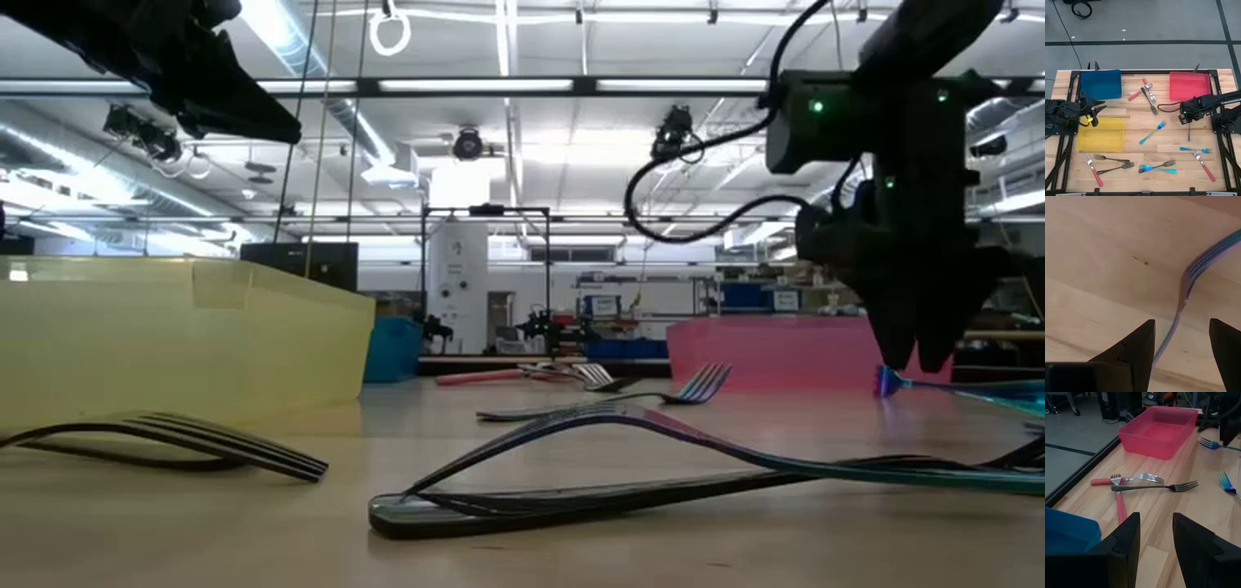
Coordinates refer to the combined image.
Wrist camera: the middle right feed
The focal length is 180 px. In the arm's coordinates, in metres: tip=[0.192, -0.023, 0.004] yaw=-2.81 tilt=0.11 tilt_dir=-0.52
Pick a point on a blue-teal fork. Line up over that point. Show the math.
Blue-teal fork: pixel (1185, 294)
Where the gripper would land: (1184, 315)
Offset right in the image ~ 0.000 m
Offset up in the image ~ 0.015 m
Image right, in the arm's axes = (cos(yaw), sin(yaw)) = (cos(-2.81), sin(-2.81)) = (-0.946, -0.326)
Image up, in the arm's axes = (-sin(yaw), cos(yaw)) = (0.326, -0.946)
Move = offset right * image right + offset up * image up = 0.000 * (-0.946, -0.326) + 0.015 * (0.326, -0.946) = (0.005, -0.014) m
New position = tip + move = (0.192, -0.023) + (0.005, -0.014) = (0.197, -0.037) m
Length of the move = sqrt(0.005**2 + (-0.014)**2) = 0.015 m
Lined up before moving (within 0.02 m)? 0.015 < 0.02, so yes
